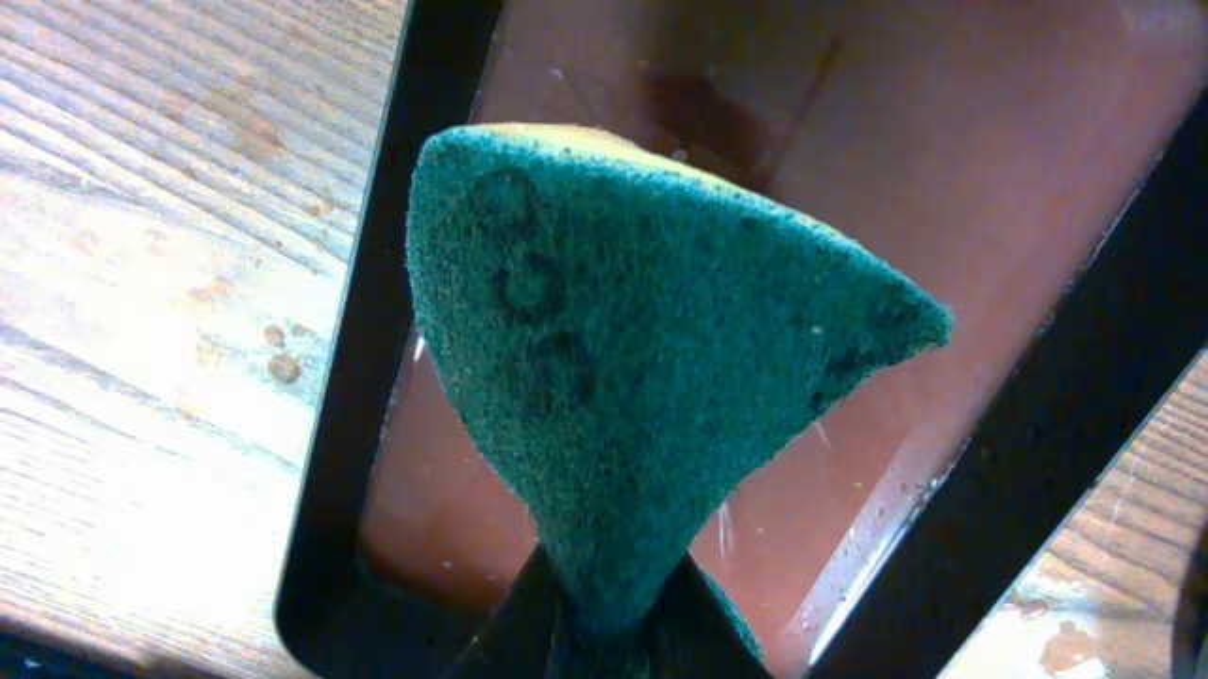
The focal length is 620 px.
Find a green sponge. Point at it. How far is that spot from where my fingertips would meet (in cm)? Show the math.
Where the fingertips would meet: at (603, 557), depth ≈ 9.5 cm
Green sponge: at (655, 319), depth ≈ 6.5 cm
Ahead = object depth - fingertip depth = 6.5 - 9.5 = -3.0 cm
Right of the fingertips ≈ 0.6 cm
Down from the fingertips ≈ -3.6 cm
Total distance = √(ahead² + right² + down²) = √((-3.0)² + 0.6² + (-3.6)²) = 4.7 cm
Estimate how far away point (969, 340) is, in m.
0.177
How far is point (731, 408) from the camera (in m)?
0.068
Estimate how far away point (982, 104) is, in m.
0.155
